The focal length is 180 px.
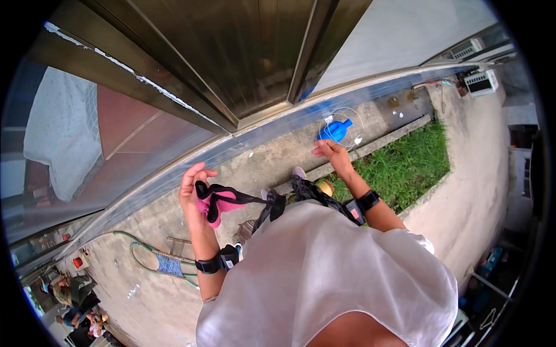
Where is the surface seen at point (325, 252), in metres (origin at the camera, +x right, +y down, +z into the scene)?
(0.072, 0.106, 0.221)

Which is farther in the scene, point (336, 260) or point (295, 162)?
point (295, 162)

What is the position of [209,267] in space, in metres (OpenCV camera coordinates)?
(-0.128, 0.188, 0.312)

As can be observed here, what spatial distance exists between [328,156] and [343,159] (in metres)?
0.040

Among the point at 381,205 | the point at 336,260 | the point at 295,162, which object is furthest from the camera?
the point at 295,162

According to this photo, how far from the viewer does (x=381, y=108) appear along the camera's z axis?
4.374 ft

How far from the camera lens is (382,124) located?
1.338m

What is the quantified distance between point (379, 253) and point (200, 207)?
29.4 centimetres

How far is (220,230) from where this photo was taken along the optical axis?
143.7cm

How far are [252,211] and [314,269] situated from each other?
1.259 metres

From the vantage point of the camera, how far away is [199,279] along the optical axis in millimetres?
319

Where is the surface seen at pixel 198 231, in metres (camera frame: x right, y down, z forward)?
(-0.140, 0.106, 0.303)

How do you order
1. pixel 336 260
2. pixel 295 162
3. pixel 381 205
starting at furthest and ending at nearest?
1. pixel 295 162
2. pixel 381 205
3. pixel 336 260

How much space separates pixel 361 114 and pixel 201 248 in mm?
1515

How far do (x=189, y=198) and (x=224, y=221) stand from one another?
4.075ft

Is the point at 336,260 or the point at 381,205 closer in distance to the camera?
the point at 336,260

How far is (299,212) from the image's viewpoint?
0.375m

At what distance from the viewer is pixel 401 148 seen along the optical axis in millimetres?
1335

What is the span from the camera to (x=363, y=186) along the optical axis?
15.23 inches

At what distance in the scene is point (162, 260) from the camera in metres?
1.169

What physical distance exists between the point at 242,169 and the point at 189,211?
1124 millimetres

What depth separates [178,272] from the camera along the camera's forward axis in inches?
46.33
